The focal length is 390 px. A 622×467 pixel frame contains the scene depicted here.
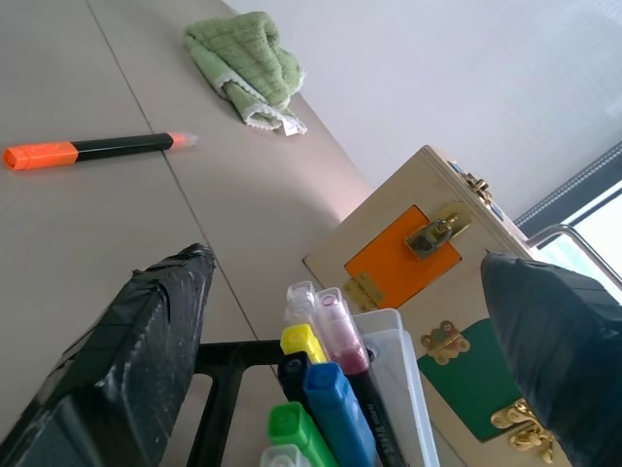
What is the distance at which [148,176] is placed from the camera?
0.250 meters

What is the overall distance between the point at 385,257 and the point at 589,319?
8.46 inches

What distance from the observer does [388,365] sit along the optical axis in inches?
5.13

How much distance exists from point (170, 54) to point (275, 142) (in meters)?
0.143

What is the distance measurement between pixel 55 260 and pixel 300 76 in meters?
0.362

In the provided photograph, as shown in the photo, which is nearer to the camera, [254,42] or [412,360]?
[412,360]

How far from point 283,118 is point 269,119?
1.9cm

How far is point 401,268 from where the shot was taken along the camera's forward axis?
0.273m

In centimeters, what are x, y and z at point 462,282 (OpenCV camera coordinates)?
(10.5, 3.3, 25.7)

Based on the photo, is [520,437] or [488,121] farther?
[488,121]

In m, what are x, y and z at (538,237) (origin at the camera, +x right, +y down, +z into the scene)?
(0.168, 0.003, 0.275)

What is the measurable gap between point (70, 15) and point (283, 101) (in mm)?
206

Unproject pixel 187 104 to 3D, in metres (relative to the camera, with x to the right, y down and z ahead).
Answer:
(-0.110, -0.120, 0.355)

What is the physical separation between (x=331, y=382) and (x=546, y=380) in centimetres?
4.6

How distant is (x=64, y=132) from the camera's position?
0.222 metres

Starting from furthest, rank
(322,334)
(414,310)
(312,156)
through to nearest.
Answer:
(312,156) > (414,310) > (322,334)

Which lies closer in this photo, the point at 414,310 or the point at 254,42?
the point at 414,310

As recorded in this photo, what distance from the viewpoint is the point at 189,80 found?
39.0 cm

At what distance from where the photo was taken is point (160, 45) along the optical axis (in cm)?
39.9

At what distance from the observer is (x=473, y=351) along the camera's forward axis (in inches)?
10.27

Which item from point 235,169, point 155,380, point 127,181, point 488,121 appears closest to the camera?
point 155,380

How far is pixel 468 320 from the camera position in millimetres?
259

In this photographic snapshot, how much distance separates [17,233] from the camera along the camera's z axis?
0.164 metres
